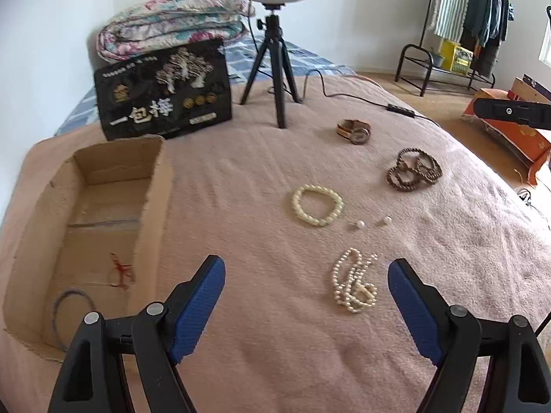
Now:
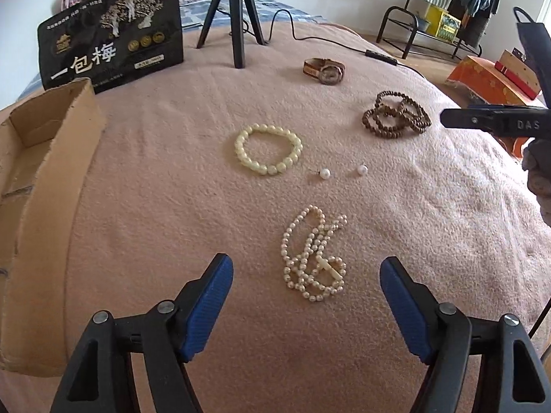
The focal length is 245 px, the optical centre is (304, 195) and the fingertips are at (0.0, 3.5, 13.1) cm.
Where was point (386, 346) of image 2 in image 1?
[404, 344]
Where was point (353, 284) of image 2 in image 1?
[381, 301]
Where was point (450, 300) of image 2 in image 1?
[459, 304]
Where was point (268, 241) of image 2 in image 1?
[323, 274]
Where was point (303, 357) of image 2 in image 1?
[348, 350]
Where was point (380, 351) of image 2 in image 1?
[400, 347]
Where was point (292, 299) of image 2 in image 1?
[340, 312]
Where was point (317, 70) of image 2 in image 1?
[348, 132]
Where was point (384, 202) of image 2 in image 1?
[403, 243]
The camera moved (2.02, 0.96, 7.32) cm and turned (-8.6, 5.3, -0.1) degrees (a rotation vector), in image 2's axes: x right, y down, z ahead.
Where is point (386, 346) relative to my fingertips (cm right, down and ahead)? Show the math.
Match in image 1: (404, 344)
Lens distortion: too large to triangulate
Depth ~ 12.6 cm
Right of the camera ~ 5.2 cm
Down from the camera ~ 9.5 cm
From the fingertips = (right, down, depth) - fingertips = (5.2, 9.5, 12.6) - (0.0, 3.5, 13.1) = (5.2, 6.0, -0.5) cm
Would the fingertips close on that exact spot? no
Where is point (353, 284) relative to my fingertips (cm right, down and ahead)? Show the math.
Match in image 1: (381, 301)
Lens distortion: too large to triangulate
Depth ~ 14.9 cm
Right of the camera ~ 3.2 cm
Down from the camera ~ 5.8 cm
From the fingertips = (right, down, depth) - fingertips = (3.2, 5.8, 14.9) - (0.0, 3.5, 13.1) = (3.2, 2.3, 1.8) cm
Would the fingertips close on that exact spot? no
